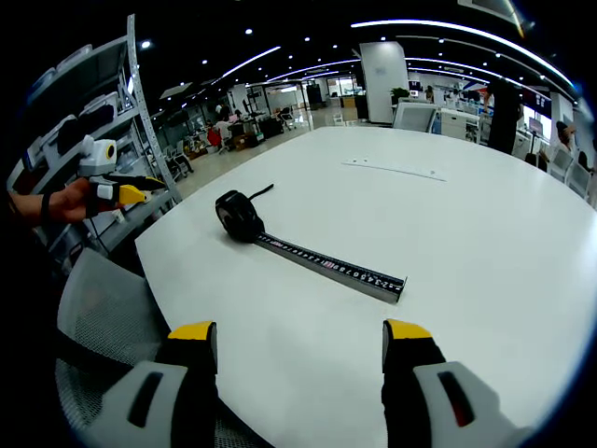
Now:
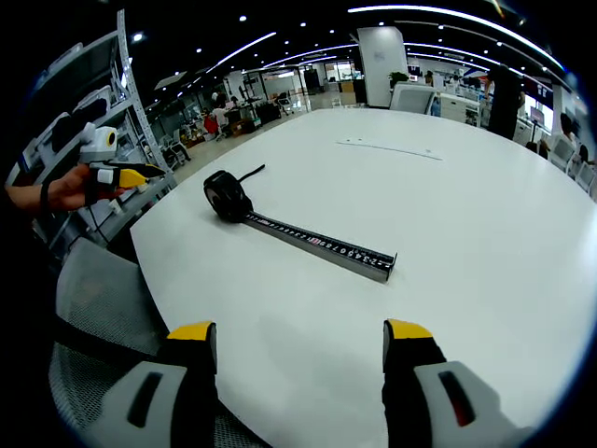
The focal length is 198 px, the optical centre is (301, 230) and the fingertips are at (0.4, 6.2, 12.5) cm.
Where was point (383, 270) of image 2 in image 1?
[394, 293]
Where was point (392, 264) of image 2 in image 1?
[402, 287]
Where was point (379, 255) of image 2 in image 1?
[390, 278]
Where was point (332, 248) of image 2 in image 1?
[345, 272]
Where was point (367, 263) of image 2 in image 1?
[378, 286]
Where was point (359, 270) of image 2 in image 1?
[371, 292]
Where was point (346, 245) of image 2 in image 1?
[359, 269]
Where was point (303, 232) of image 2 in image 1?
[317, 256]
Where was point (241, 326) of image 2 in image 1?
[245, 338]
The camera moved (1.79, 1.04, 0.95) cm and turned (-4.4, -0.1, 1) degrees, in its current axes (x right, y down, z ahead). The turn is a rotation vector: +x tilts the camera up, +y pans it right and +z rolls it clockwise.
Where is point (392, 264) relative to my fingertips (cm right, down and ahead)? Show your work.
In image 1: (402, 287)
Lens distortion: too large to triangulate
Depth by eye ≈ 19.4 cm
Right of the camera ≈ 9.7 cm
Down from the camera ≈ 3.6 cm
Offset = (right, down, depth) - fingertips = (9.7, 3.6, 19.4) - (0.4, 6.2, 12.5) = (9.3, -2.6, 6.9) cm
Between the fingers? no
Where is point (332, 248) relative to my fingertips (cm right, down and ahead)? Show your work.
In image 1: (345, 272)
Lens distortion: too large to triangulate
Depth by eye ≈ 23.2 cm
Right of the camera = (x - centre x) · depth / focal length = (332 - 301) · 23.2 / 198 = 3.6 cm
Down from the camera = (y - centre y) · depth / focal length = (248 - 230) · 23.2 / 198 = 2.1 cm
Offset = (right, down, depth) - fingertips = (3.6, 2.1, 23.2) - (0.4, 6.2, 12.5) = (3.2, -4.1, 10.7) cm
Between the fingers? no
